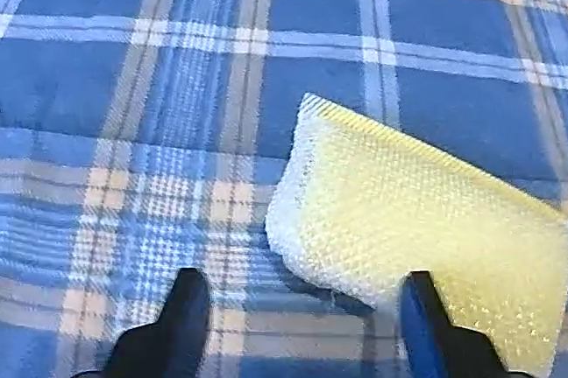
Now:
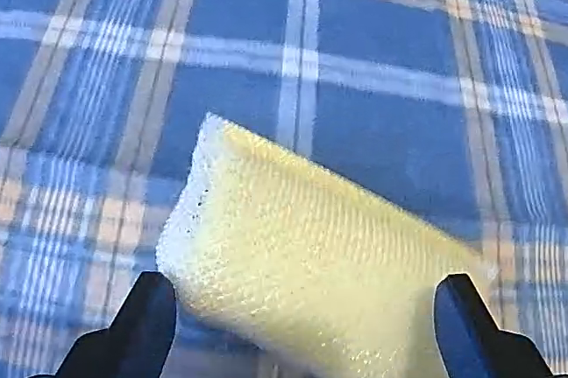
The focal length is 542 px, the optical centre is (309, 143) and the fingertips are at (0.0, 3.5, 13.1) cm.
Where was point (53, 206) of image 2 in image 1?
[163, 191]
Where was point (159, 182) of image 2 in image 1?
[264, 163]
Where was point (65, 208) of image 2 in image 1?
[174, 193]
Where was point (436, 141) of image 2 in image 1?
[508, 114]
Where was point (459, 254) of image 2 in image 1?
[544, 211]
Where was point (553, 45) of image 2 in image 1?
out of view
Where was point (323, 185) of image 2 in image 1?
[417, 154]
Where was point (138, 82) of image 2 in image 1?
[231, 75]
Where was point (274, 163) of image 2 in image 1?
[371, 136]
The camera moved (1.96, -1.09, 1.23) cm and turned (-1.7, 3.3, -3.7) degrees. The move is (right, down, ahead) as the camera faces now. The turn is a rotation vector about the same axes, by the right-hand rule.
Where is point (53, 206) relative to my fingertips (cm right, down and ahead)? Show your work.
In image 1: (163, 191)
Lens distortion: too large to triangulate
Estimated depth ~ 14.1 cm
Right of the camera ~ -7.2 cm
Down from the camera ~ 1.8 cm
Offset = (right, down, depth) - fingertips = (-7.2, 1.8, 14.1) - (0.0, 3.5, 13.1) = (-7.2, -1.7, 1.0) cm
Is that point where the fingertips would close? no
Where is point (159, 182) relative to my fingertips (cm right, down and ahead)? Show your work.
In image 1: (264, 163)
Lens distortion: small
Corrected for the turn = (264, 163) rotated by (1.7, -3.3, 3.7) degrees = (232, 143)
Disparity in x = 232 - 159 = 73 px
Pixels from centre = 232 - 309 = -77 px
Depth = (focal length * move right - pixels from centre * move ahead) / disparity = (542 * 1.96 - (-77) * 1.23) / 73 = (1062.32 - (-94.71)) / 73 = 1157.03 / 73 = 15.8 cm
Right of the camera = (x - centre x) * depth / focal length = (159 - 309) * 15.8 / 542 = -4.4 cm
Down from the camera = (y - centre y) * depth / focal length = (182 - 143) * 15.8 / 542 = 1.1 cm
Offset = (right, down, depth) - fingertips = (-4.4, 1.1, 15.8) - (0.0, 3.5, 13.1) = (-4.4, -2.4, 2.7) cm
Is that point where the fingertips would close? no
